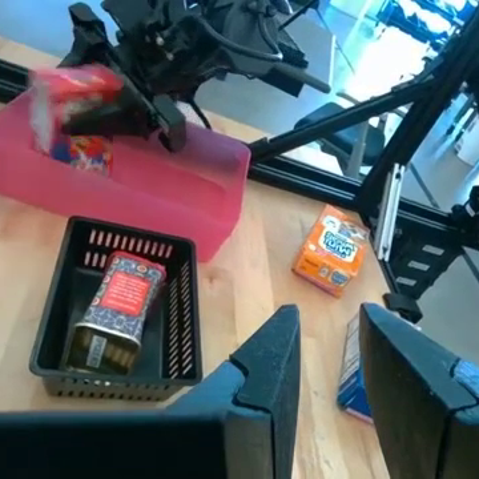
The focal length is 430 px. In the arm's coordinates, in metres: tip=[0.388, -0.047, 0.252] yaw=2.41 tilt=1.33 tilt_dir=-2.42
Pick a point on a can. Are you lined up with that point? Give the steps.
Can: pixel (117, 300)
Where the gripper would land if lowered vertically: below the image
Gap right in the image: about -0.066 m
Gap up in the image: about 0.150 m
Image right, in the arm's axes = (cos(yaw), sin(yaw)) = (cos(2.41), sin(2.41)) = (-0.744, 0.668)
Image up, in the arm's axes = (-sin(yaw), cos(yaw)) = (-0.668, -0.744)
Move = gap right * image right + gap up * image up = -0.066 * (-0.744, 0.668) + 0.150 * (-0.668, -0.744) = (-0.051, -0.156) m
Target = tip + move = (0.388, -0.047) + (-0.051, -0.156) = (0.337, -0.203) m
Length of the move = sqrt((-0.051)^2 + (-0.156)^2) = 0.164 m
Lined up (within 0.02 m)? 0.164 >= 0.02, so no
